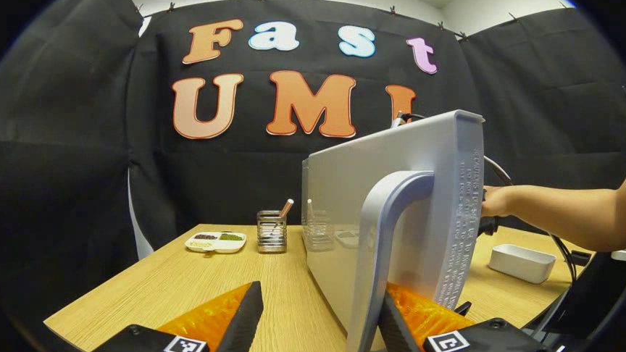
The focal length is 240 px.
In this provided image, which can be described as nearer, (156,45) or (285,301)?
(285,301)

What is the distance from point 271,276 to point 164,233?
29.06 inches

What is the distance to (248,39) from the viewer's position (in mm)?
889

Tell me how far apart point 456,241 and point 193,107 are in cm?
101.5

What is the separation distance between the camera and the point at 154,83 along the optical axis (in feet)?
2.656

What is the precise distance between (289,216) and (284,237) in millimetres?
331

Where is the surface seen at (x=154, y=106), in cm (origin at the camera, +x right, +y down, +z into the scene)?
(-70.3, -36.3, 81.9)

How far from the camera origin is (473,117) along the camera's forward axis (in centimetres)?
10.4

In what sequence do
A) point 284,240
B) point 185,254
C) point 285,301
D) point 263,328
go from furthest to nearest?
1. point 284,240
2. point 185,254
3. point 285,301
4. point 263,328

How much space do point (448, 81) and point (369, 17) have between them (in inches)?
24.73

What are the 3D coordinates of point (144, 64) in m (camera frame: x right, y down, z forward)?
(-0.809, -0.635, 0.775)

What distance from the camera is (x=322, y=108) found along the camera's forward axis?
95.3 cm

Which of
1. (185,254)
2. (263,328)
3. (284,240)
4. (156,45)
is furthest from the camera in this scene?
(156,45)

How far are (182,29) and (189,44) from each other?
16.2 cm

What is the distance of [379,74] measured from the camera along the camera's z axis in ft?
3.307

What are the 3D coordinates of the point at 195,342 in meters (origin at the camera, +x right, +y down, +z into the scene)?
(-0.047, 0.076, 0.061)

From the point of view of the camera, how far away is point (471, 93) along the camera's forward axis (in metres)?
1.073

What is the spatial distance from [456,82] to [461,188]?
1416mm

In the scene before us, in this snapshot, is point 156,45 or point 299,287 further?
point 156,45

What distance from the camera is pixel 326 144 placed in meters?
0.962

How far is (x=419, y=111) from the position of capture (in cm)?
105.9

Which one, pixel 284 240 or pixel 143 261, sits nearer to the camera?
pixel 143 261

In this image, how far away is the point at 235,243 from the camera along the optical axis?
575 millimetres
